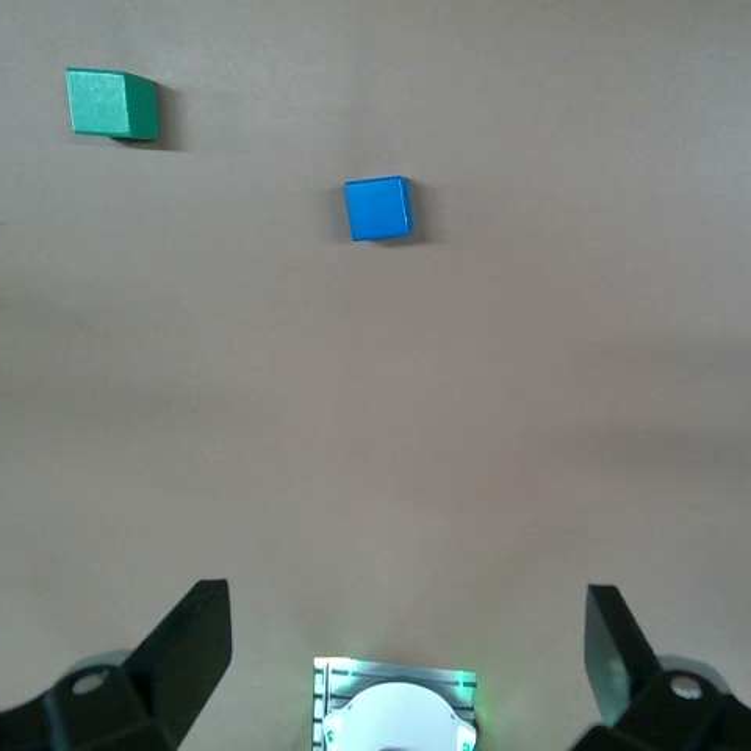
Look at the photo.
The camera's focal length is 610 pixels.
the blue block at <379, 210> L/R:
left
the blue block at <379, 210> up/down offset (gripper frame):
up: 0.161 meters
